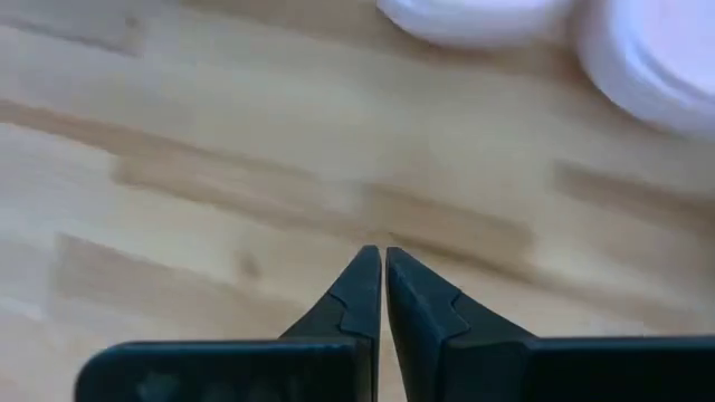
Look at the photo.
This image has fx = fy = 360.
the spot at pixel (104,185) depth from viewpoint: 6.4 in
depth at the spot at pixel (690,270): 5.7 in
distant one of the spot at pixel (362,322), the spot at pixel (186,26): the spot at pixel (186,26)
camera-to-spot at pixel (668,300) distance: 5.8 in
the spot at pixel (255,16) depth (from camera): 6.0 in
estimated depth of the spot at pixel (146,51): 6.2 in
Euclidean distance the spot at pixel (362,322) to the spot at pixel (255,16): 5.5 in
